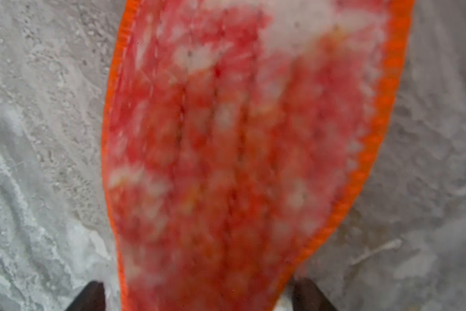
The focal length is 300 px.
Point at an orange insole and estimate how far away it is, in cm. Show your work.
Pixel: (256, 68)
Opposite edges: (106, 100), (377, 148)
Span in the image = √((377 - 106)² + (148 - 100)²) = 275 px
Actual span ≈ 7.1 cm
Distance from the camera = focal length × actual span / span in the image = 300 × 7.1 / 275 = 7.7 cm
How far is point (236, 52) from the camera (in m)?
0.071
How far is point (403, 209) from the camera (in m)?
0.081
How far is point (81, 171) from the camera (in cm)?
10.6
